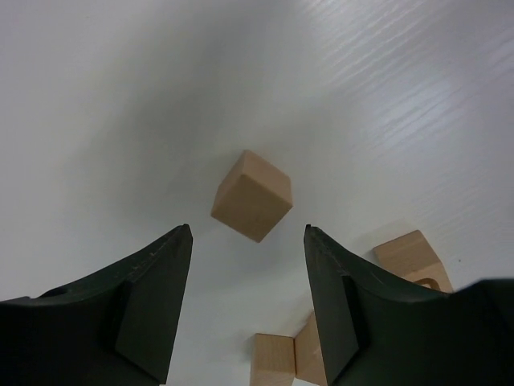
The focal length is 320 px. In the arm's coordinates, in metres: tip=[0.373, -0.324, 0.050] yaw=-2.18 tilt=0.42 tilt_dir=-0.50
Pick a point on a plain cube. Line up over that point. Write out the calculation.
Plain cube: pixel (254, 196)
Where the gripper would land: (247, 223)
Gap right in the picture ~ 0.004 m
Gap up in the picture ~ 0.015 m
Picture right, in the arm's axes = (cos(yaw), sin(yaw)) = (cos(-2.18), sin(-2.18)) = (-0.572, -0.820)
Picture up, in the arm's axes = (-sin(yaw), cos(yaw)) = (0.820, -0.572)
Move = gap right * picture right + gap up * picture up = 0.004 * (-0.572, -0.820) + 0.015 * (0.820, -0.572) = (0.010, -0.012) m
New position = tip + move = (0.373, -0.324) + (0.010, -0.012) = (0.383, -0.336) m
Length of the move = sqrt(0.010**2 + (-0.012)**2) = 0.016 m
Lined up already (within 0.02 m)? 0.016 < 0.02, so yes
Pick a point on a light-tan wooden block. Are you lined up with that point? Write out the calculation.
Light-tan wooden block: pixel (274, 350)
Where the gripper would land: (247, 223)
Gap right in the picture ~ 0.015 m
Gap up in the picture ~ -0.124 m
Picture right, in the arm's axes = (cos(yaw), sin(yaw)) = (cos(-2.18), sin(-2.18)) = (-0.572, -0.820)
Picture up, in the arm's axes = (-sin(yaw), cos(yaw)) = (0.820, -0.572)
Move = gap right * picture right + gap up * picture up = 0.015 * (-0.572, -0.820) + (-0.124) * (0.820, -0.572) = (-0.110, 0.059) m
New position = tip + move = (0.373, -0.324) + (-0.110, 0.059) = (0.263, -0.265) m
Length of the move = sqrt((-0.110)**2 + 0.059**2) = 0.125 m
Lined up (within 0.02 m)? 0.125 >= 0.02, so no
